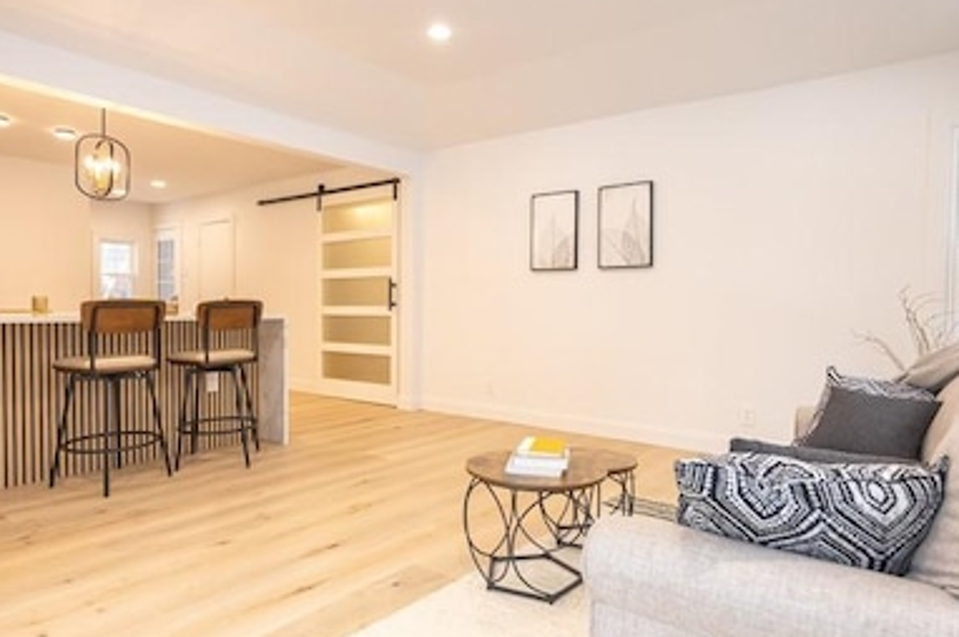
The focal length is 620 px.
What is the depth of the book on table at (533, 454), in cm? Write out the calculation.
Endpoints: (509, 455), (569, 460)
Real size ≈ 21.6 cm
Size in the image = sqrt((569 - 509)^2 + (460 - 455)^2) = 60 px
Distance from the camera = focal length * real size / size in the image = 620 * 21.6 / 60 = 223.2 cm
